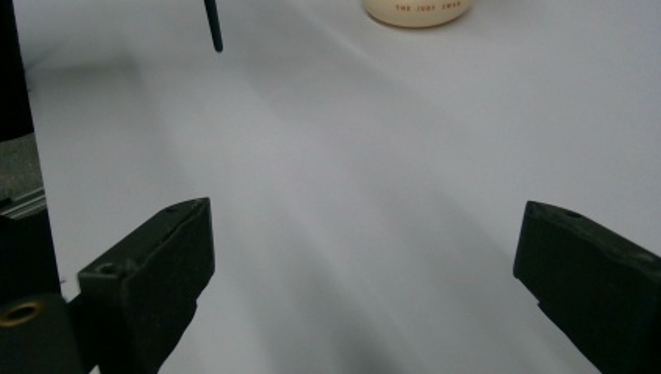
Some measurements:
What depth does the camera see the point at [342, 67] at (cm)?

26.8 centimeters, roughly.

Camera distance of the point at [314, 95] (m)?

The depth is 0.250 meters.

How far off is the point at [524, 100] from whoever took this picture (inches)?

8.9 inches from the camera.

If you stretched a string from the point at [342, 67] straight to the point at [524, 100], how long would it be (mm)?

Around 133 millimeters.

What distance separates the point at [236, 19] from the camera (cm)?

33.1 centimeters.

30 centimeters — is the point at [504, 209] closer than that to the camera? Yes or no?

yes

